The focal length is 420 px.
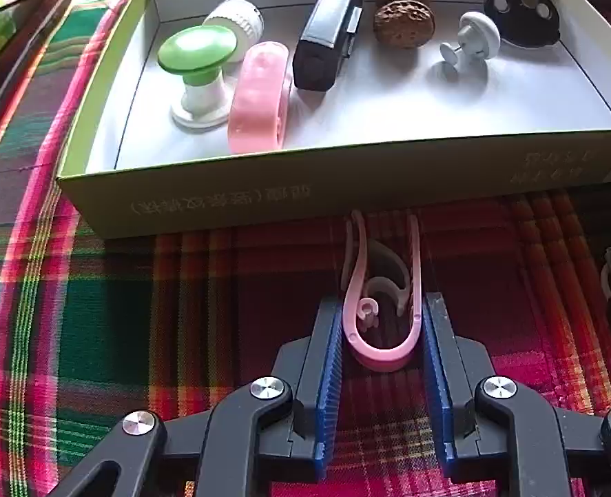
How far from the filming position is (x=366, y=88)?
177 mm

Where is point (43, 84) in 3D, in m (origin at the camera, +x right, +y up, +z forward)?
(-0.157, 0.087, 0.200)

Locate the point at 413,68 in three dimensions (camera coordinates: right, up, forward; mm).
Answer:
(50, 85, 183)

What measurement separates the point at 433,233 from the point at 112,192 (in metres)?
0.108

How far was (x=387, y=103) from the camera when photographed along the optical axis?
172mm

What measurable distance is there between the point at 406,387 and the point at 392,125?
10.4 centimetres

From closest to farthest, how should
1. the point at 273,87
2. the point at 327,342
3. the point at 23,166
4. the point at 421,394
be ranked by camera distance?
1. the point at 327,342
2. the point at 421,394
3. the point at 273,87
4. the point at 23,166

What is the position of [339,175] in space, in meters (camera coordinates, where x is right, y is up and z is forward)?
(0.010, 0.022, 0.126)

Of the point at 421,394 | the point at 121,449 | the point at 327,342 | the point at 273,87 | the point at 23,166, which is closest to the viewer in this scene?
the point at 121,449

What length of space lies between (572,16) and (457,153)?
0.153 m

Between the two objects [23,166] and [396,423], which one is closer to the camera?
[396,423]

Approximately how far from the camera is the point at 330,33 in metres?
0.158

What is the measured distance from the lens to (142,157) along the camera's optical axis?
6.42 inches

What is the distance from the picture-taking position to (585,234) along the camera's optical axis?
0.452 feet

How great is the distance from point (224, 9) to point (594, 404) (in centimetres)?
21.7

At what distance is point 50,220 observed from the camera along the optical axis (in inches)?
6.09

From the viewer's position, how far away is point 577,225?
140 millimetres

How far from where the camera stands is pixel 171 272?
0.464 ft

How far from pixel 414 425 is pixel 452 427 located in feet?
0.154

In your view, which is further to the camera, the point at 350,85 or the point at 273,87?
the point at 350,85

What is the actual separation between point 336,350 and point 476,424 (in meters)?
0.038

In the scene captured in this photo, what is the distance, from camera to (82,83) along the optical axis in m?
0.196

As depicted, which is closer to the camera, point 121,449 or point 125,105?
point 121,449
